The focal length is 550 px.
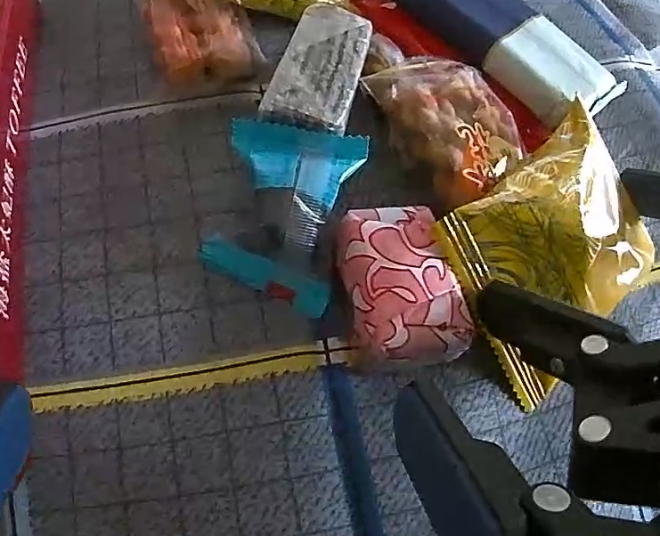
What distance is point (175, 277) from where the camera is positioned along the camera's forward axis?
0.173 meters

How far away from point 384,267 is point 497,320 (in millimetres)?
37

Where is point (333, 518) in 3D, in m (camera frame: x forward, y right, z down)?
(0.146, 0.004, 0.071)

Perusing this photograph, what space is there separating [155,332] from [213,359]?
0.066 feet

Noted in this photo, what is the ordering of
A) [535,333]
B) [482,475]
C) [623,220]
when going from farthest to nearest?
[623,220] > [535,333] > [482,475]

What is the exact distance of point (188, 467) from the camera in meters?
0.147

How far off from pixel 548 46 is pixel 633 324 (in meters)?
0.120

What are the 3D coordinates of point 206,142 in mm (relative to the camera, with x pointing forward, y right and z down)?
(198, -46, -47)

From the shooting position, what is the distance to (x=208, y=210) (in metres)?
0.185

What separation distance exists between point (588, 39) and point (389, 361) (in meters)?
0.228

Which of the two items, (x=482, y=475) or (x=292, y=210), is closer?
(x=482, y=475)

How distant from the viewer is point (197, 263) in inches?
6.93

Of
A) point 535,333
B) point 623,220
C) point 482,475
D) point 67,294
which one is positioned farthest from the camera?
point 623,220

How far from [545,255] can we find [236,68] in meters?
0.131

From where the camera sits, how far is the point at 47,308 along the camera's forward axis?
0.529 ft

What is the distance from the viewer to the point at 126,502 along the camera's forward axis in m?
0.140

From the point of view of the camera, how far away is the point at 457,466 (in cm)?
8.7

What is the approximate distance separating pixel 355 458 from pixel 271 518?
0.098 feet

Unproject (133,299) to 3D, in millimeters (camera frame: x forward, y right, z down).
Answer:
(168, -63, 11)

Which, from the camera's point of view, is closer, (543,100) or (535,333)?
(535,333)

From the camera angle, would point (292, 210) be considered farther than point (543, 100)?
No

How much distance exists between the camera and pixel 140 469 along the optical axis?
145 mm

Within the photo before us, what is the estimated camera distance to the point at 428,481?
96 mm
